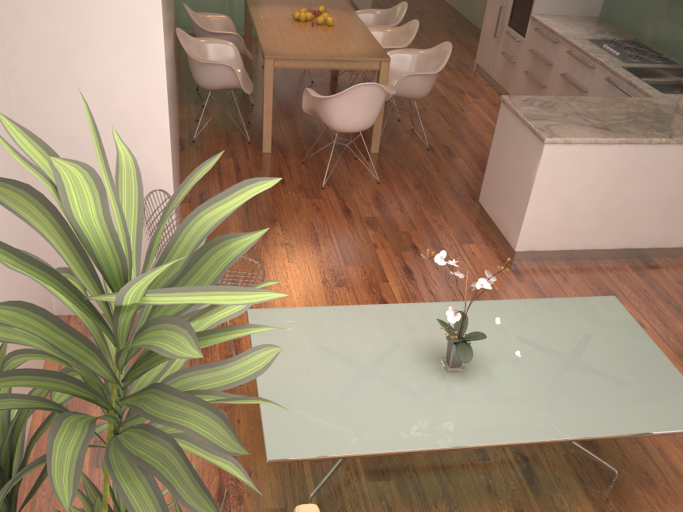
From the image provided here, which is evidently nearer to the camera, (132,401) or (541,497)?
(132,401)

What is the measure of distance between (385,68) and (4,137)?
3.51m

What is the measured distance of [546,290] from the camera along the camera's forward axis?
463 centimetres

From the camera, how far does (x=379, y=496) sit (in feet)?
9.97

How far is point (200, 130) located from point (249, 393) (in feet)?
10.8

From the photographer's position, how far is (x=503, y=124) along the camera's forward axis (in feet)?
16.5

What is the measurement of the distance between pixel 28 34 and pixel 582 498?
10.7 ft

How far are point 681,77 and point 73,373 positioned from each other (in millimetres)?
5960

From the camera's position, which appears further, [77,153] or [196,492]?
[77,153]

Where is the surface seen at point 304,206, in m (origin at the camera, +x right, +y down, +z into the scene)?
(-0.28, -0.37, 5.34)

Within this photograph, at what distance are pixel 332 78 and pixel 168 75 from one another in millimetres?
4282

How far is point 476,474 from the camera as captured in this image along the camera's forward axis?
321 cm

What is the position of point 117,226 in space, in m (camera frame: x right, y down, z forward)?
(-0.37, -0.05, 1.17)

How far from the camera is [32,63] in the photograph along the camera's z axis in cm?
324

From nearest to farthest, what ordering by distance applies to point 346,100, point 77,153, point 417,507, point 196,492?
1. point 196,492
2. point 417,507
3. point 77,153
4. point 346,100

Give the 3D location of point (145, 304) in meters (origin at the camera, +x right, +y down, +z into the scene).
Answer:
(-0.31, 0.08, 1.11)

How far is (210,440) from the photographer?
3.54ft

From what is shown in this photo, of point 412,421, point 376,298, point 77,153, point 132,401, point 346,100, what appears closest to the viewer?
point 132,401

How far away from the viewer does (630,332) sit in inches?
131

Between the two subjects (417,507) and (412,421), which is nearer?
(412,421)

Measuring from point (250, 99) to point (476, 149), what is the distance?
2.30 metres

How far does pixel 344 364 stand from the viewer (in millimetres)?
2939

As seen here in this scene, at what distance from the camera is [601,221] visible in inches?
191
